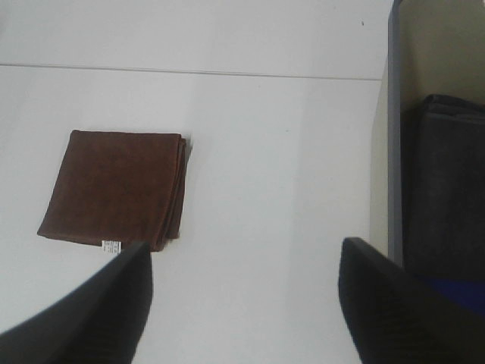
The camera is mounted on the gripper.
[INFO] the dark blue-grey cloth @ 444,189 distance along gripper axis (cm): 26.2
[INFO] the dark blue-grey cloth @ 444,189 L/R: right
